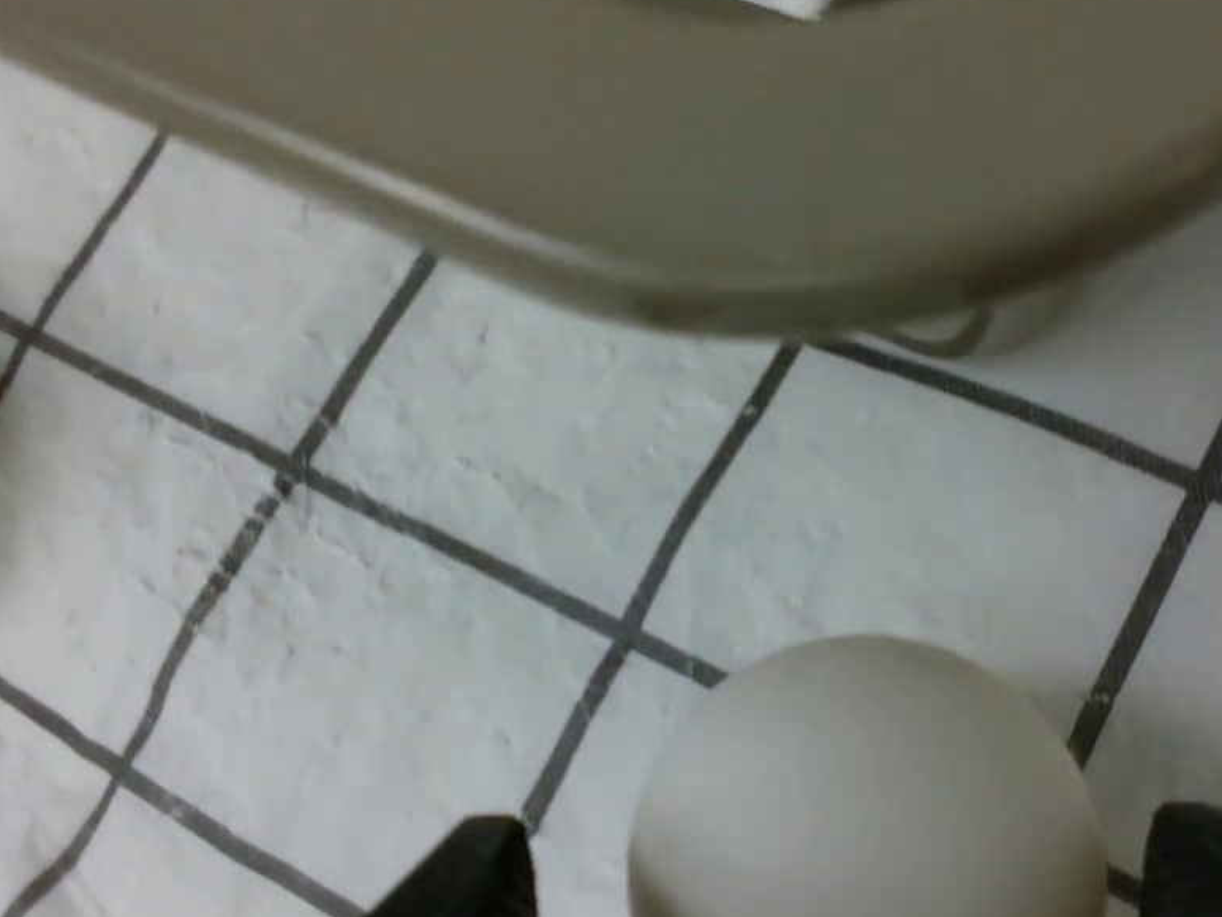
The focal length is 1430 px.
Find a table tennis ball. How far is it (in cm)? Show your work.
Pixel: (870, 849)
Edges: (629, 863), (1104, 863)
Size in pixels = 1104 - 629 = 475 px
True size ≈ 3.8 cm
Depth = focal length · true size / size in pixels = 1430 · 3.8 / 475 = 11.4 cm
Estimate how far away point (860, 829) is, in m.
0.11
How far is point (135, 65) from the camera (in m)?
0.07
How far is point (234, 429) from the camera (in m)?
0.18
